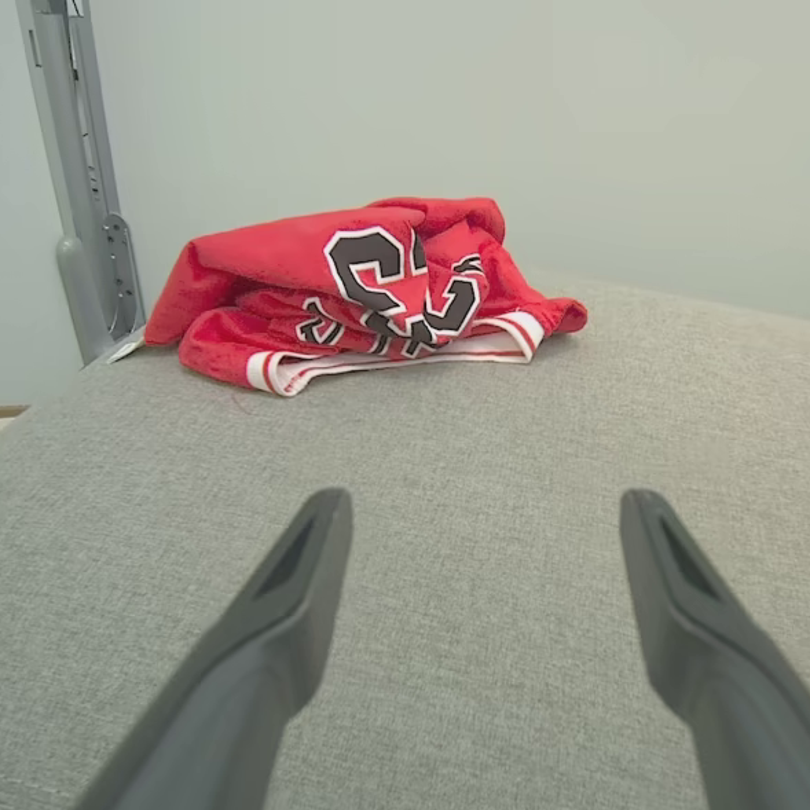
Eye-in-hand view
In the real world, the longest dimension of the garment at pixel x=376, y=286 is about 220 mm.
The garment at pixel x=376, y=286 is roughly 84 mm across.
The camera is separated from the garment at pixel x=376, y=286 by 351 mm.
